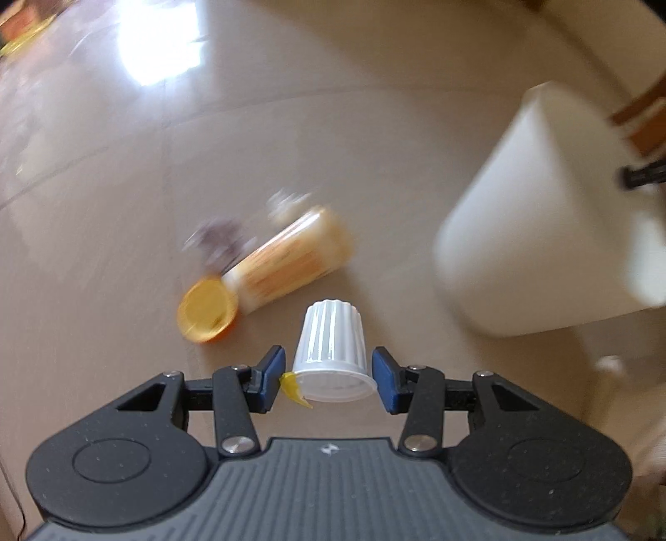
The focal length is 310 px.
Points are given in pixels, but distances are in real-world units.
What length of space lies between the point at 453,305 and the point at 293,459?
0.40m

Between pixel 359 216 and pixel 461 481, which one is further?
pixel 359 216

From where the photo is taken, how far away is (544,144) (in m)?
0.17

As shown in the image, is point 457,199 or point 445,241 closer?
point 445,241

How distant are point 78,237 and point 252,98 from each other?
15.40 inches

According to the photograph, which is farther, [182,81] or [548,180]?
[182,81]

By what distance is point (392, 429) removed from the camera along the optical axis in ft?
1.15

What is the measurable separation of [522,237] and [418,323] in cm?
20.0

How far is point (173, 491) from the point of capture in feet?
0.14

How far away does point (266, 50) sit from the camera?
1.776ft

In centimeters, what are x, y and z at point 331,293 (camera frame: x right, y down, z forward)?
(0.0, 1.6, 39.5)

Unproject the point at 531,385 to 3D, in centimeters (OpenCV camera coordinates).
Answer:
(31.3, 16.4, 38.9)

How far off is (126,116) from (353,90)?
0.46 meters

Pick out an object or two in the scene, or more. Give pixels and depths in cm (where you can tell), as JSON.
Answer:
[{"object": "beige tiled floor", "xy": [333, 125], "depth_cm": 48.4}, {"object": "orange-capped bottle", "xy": [267, 272], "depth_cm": 33.0}, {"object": "white bin", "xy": [541, 217], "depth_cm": 19.7}, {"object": "small white ribbed cup", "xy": [331, 347]}]

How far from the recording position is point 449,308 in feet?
1.34

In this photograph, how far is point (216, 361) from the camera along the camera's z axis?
352 millimetres

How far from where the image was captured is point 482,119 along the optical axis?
55.4 centimetres

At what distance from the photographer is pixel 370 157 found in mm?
470
